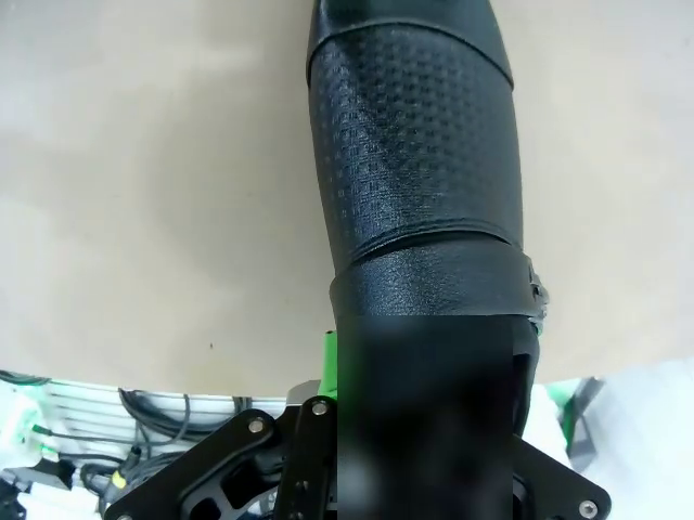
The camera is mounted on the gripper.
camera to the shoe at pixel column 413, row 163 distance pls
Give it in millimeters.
About 106 millimetres.
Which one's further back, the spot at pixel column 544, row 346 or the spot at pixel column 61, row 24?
The spot at pixel column 544, row 346 lies farther out.
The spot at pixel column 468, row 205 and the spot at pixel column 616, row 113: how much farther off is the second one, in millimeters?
Approximately 75 millimetres.
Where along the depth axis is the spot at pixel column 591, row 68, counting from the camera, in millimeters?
That's 167 millimetres.
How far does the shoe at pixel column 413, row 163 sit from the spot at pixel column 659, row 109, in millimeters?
My estimate is 207 millimetres.
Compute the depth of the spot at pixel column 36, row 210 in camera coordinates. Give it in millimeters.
Looks like 180 millimetres.
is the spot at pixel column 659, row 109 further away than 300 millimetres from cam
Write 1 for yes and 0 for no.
0
